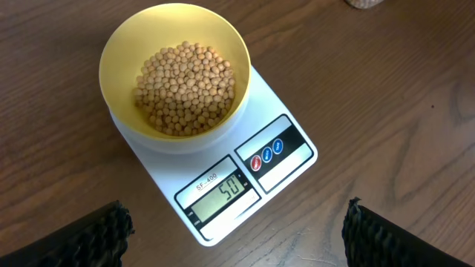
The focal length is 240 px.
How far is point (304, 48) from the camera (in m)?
0.30
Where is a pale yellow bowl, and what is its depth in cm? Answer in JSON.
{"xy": [167, 24], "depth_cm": 21.3}
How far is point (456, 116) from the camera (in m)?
0.30
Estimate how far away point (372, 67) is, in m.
0.30
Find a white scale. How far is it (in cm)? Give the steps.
Location: (218, 182)
Endpoints: (157, 185), (278, 97)
Size in pixels = √((278 - 157)² + (185 - 97)²) = 150 px
Physical size ≈ 15.1 cm
Depth = focal length × physical size / size in pixels = 240 × 15.1 / 150 = 24.2 cm
